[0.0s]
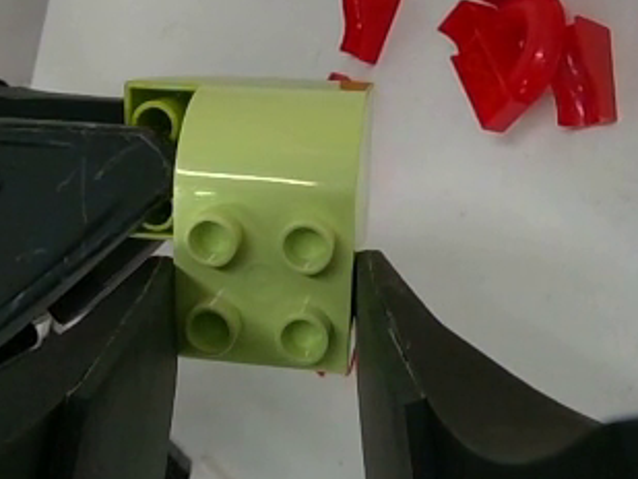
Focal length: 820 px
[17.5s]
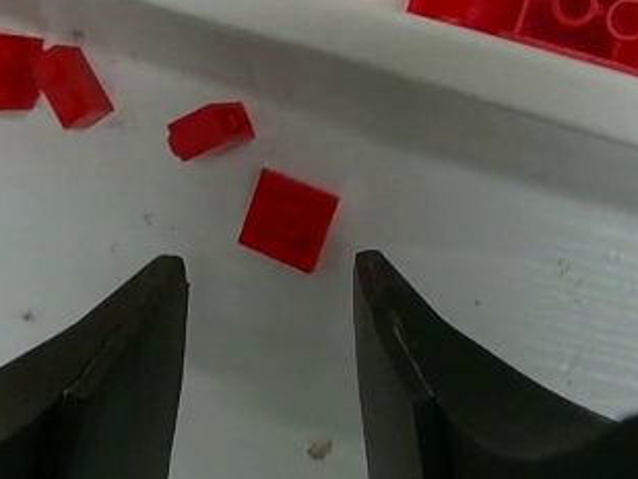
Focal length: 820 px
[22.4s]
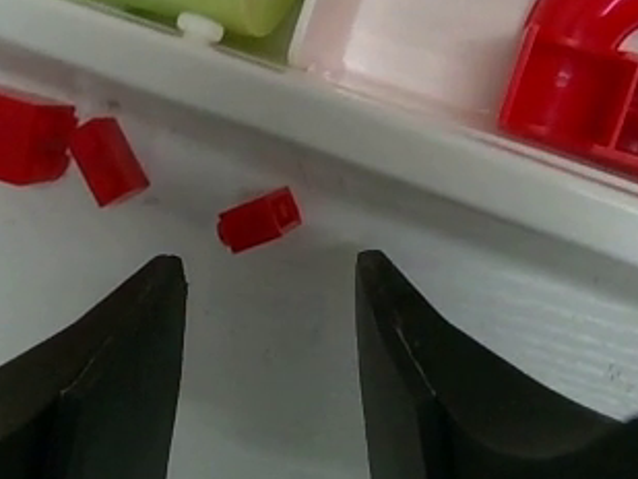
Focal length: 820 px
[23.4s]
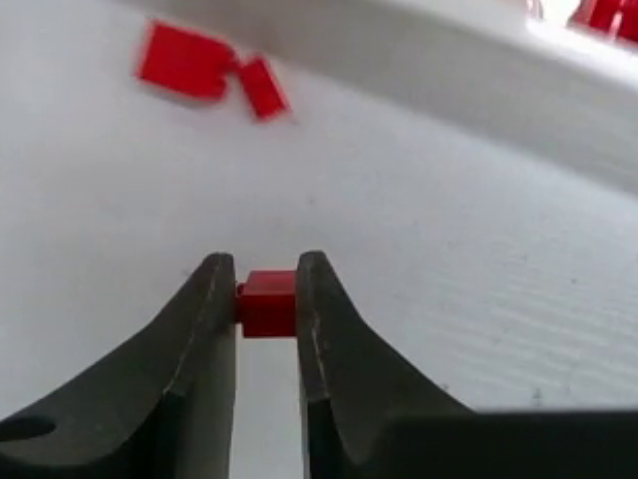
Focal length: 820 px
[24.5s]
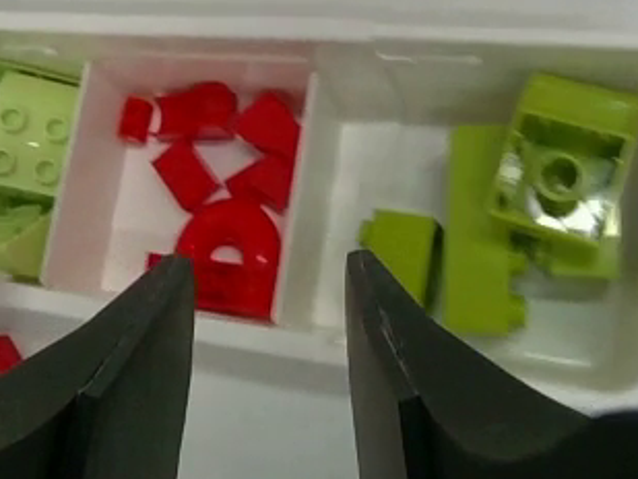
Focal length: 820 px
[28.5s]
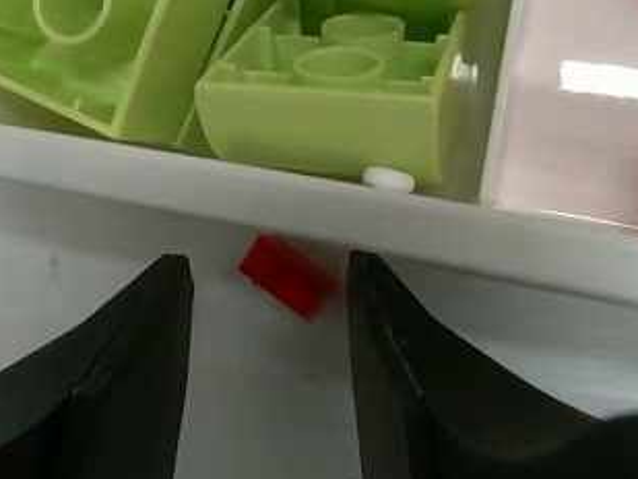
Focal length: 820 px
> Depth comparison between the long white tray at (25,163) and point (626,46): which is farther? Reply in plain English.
Depth comparison of the long white tray at (25,163) and point (626,46): the farther is point (626,46).
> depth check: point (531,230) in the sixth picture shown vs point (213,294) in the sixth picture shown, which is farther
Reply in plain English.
Of the two, point (531,230) in the sixth picture shown and point (213,294) in the sixth picture shown, the farther is point (213,294) in the sixth picture shown.
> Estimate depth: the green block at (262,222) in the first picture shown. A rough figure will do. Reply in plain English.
The distance between the lens and the green block at (262,222) in the first picture shown is 138 mm.
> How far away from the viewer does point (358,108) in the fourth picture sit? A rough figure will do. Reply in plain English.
From where the picture was taken, point (358,108) in the fourth picture is about 210 mm away.
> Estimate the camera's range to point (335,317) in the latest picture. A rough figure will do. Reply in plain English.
Point (335,317) in the latest picture appears at a camera distance of 156 mm.
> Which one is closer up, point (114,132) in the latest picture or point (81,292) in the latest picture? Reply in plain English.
Of point (114,132) in the latest picture and point (81,292) in the latest picture, the lower depth value goes to point (114,132) in the latest picture.
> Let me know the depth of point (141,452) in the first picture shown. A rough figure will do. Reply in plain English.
From the lens, point (141,452) in the first picture shown is about 109 mm away.
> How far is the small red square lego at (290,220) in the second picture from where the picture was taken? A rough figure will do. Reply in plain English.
The small red square lego at (290,220) in the second picture has a depth from the camera of 159 mm.
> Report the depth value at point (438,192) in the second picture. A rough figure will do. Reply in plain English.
Point (438,192) in the second picture has a depth from the camera of 155 mm.
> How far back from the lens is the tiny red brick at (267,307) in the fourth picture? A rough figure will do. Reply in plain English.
The distance from the camera to the tiny red brick at (267,307) in the fourth picture is 129 mm.
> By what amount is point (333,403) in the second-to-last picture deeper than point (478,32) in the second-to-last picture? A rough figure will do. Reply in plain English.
From the camera, point (333,403) in the second-to-last picture is more distant than point (478,32) in the second-to-last picture by 58 mm.
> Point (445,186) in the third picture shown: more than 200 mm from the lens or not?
No
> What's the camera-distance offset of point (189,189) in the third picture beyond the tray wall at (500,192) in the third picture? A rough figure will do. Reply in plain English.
The offset in depth of point (189,189) in the third picture relative to the tray wall at (500,192) in the third picture is 72 mm.
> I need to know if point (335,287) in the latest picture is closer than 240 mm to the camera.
Yes
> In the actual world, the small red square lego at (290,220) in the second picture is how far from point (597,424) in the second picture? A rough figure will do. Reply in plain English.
The Euclidean distance from the small red square lego at (290,220) in the second picture to point (597,424) in the second picture measures 92 mm.
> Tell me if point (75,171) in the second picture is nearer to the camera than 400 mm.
Yes
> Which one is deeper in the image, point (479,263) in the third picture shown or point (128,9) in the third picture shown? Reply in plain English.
In terms of distance to the camera, between point (128,9) in the third picture shown and point (479,263) in the third picture shown the larger belongs to point (479,263) in the third picture shown.
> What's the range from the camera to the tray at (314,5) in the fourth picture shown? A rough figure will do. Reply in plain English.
From where the picture was taken, the tray at (314,5) in the fourth picture shown is about 209 mm away.
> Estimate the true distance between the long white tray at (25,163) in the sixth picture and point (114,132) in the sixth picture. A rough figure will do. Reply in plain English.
distance from the long white tray at (25,163) in the sixth picture to point (114,132) in the sixth picture is roughly 15 mm
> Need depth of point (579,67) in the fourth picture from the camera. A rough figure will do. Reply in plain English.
Relative to the camera, point (579,67) in the fourth picture sits at a depth of 142 mm.
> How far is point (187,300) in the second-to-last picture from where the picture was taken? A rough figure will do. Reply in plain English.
In camera coordinates, point (187,300) in the second-to-last picture has a depth of 136 mm.
